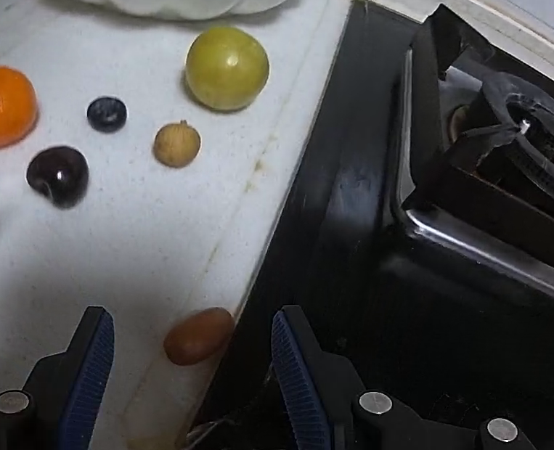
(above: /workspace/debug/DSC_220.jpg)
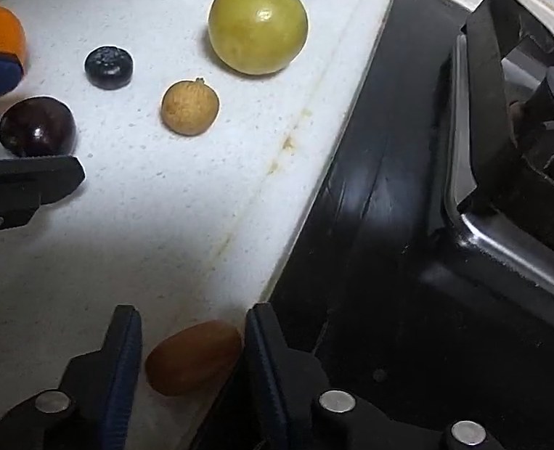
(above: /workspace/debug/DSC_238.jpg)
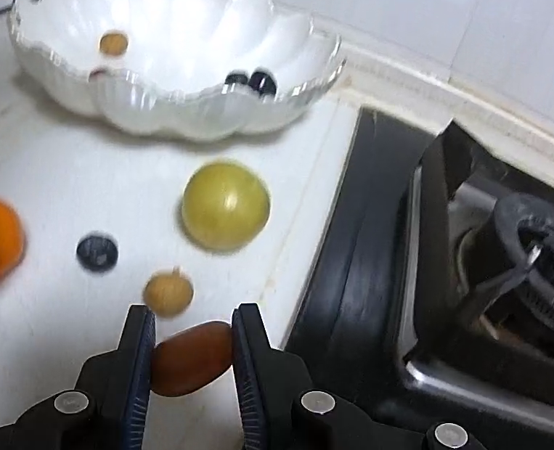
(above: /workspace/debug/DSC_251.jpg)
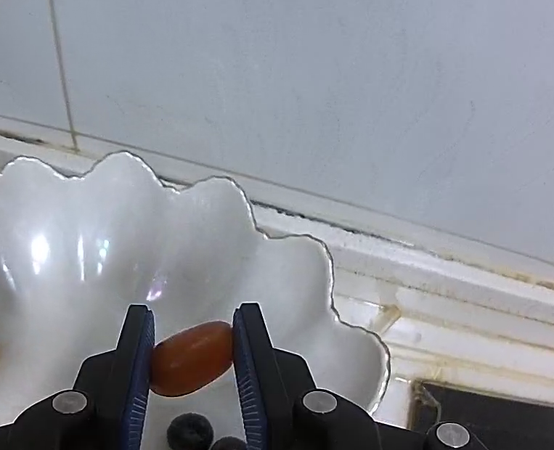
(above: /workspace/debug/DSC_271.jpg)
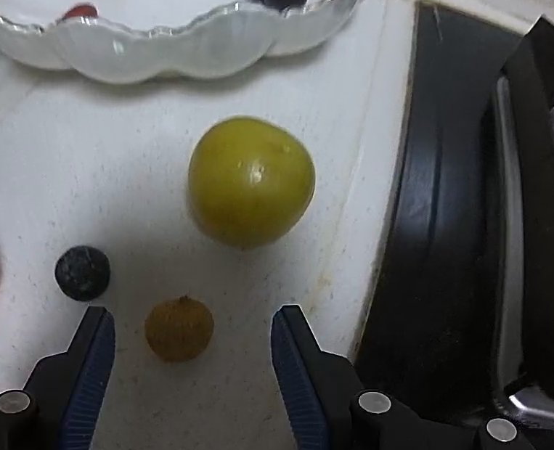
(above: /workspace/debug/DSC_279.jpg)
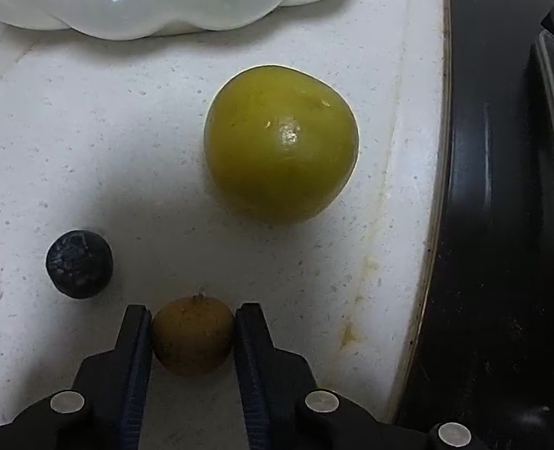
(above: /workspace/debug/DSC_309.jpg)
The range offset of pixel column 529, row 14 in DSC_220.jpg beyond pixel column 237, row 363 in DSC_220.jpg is ten inches.
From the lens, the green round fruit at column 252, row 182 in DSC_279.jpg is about six inches away.
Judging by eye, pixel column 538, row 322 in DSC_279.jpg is five inches from the camera.
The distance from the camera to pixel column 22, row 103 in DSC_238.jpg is five inches.
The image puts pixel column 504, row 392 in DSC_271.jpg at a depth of ten inches.
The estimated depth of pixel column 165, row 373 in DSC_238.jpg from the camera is five inches.
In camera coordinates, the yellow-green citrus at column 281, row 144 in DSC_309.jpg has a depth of five inches.
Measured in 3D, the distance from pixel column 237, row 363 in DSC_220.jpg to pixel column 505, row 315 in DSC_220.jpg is six inches.
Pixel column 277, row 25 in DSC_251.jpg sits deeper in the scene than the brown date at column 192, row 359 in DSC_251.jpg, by thirteen inches.
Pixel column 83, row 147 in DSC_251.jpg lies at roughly eleven inches from the camera.
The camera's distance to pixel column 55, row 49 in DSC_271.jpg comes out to nine inches.
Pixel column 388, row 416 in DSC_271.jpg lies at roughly nine inches from the camera.
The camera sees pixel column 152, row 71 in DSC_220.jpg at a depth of ten inches.
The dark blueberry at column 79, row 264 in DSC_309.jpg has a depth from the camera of five inches.
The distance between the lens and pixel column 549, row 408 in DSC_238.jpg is six inches.
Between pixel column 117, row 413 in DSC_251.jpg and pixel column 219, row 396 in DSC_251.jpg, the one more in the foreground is pixel column 117, row 413 in DSC_251.jpg.
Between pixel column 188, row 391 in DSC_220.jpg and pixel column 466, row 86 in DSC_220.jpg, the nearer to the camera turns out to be pixel column 188, row 391 in DSC_220.jpg.
